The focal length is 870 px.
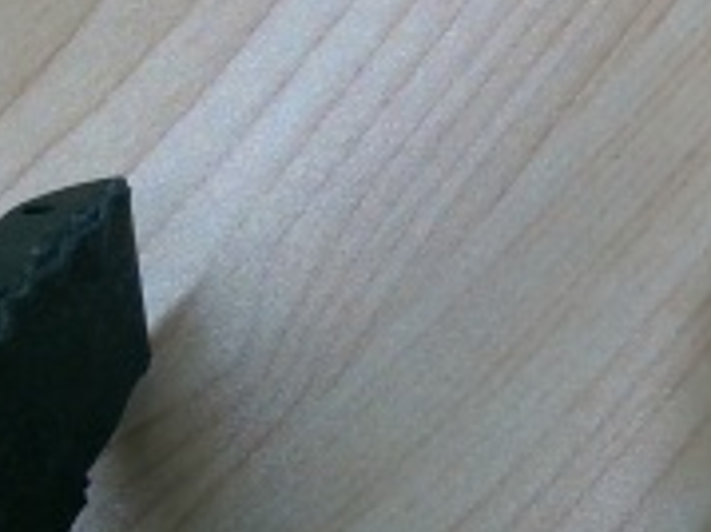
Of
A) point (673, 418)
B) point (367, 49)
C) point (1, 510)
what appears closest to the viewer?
point (1, 510)

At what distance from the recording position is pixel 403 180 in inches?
4.41

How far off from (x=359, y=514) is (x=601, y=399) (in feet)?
0.10

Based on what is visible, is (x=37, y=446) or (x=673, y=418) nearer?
(x=37, y=446)

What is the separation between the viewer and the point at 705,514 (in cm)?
9.4

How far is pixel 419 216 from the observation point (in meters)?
0.11

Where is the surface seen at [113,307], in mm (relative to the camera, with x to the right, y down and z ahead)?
(-23, 4, 86)

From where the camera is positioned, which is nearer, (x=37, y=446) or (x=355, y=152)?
(x=37, y=446)

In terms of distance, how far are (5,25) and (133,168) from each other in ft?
0.10

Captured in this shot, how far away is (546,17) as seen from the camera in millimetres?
121

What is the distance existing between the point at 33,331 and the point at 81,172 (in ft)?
0.16

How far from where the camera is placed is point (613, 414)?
0.10 m

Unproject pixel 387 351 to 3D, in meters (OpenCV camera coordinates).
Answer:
(0.004, 0.010, 0.104)

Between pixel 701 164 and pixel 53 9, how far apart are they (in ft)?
0.30

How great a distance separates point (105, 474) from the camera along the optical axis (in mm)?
101

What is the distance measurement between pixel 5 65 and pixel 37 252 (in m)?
0.06

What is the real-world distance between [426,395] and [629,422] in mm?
24

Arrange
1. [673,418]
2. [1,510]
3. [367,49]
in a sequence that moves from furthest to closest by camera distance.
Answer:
[367,49] → [673,418] → [1,510]

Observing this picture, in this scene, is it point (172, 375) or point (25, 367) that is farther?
point (172, 375)

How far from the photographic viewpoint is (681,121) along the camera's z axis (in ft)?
0.37

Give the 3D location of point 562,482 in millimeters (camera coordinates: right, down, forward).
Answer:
(24, 25, 97)

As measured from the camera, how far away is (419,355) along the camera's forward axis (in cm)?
10.3

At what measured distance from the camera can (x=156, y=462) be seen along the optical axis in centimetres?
10.1
